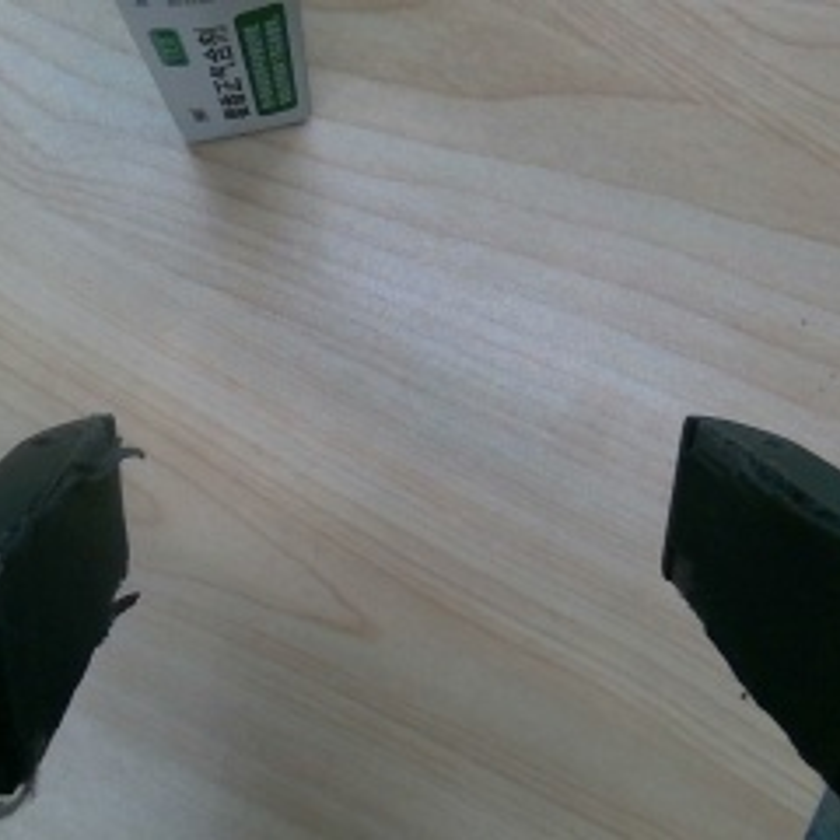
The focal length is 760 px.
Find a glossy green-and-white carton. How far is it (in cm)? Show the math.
Location: (218, 64)
Edges: (152, 71), (306, 71)
Size in pixels = 306 - 152 = 154 px
Actual size ≈ 2.8 cm
Depth = focal length * actual size / size in pixels = 760 * 2.8 / 154 = 13.8 cm
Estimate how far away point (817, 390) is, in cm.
16.3
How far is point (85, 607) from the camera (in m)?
0.084
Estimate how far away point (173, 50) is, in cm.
12.7
